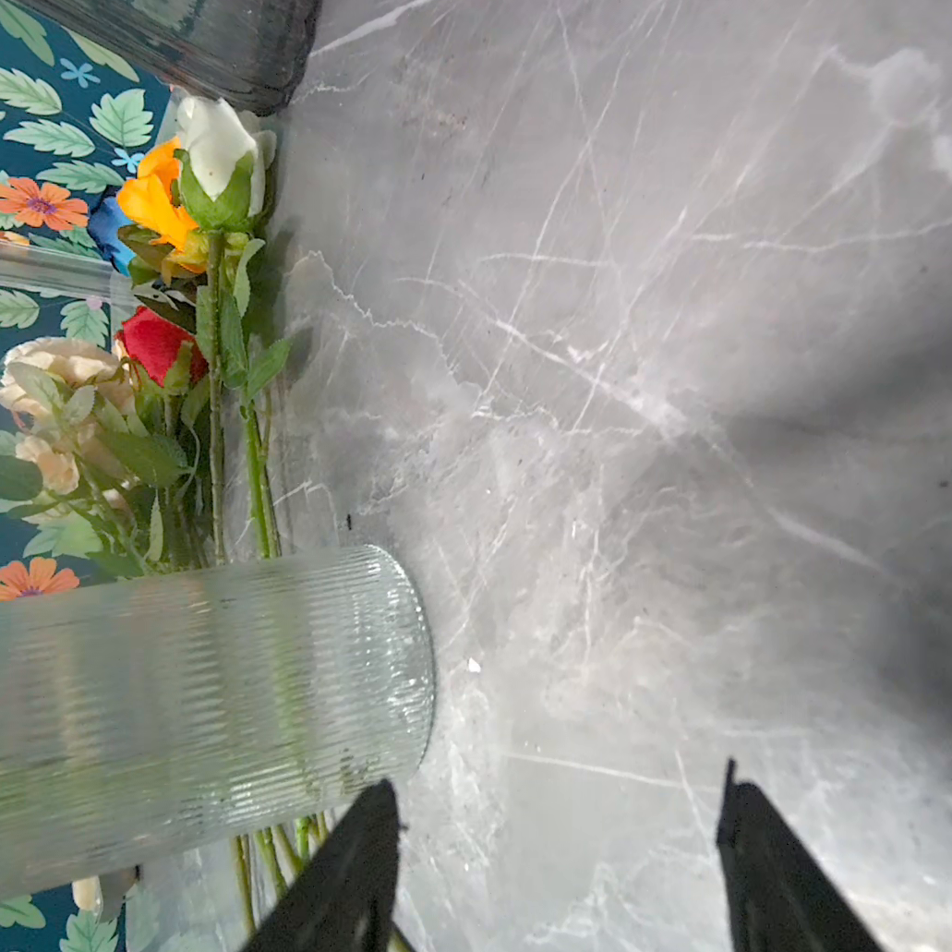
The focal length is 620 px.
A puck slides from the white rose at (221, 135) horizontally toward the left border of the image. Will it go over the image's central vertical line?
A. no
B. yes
A
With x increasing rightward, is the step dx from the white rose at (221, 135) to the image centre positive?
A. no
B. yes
B
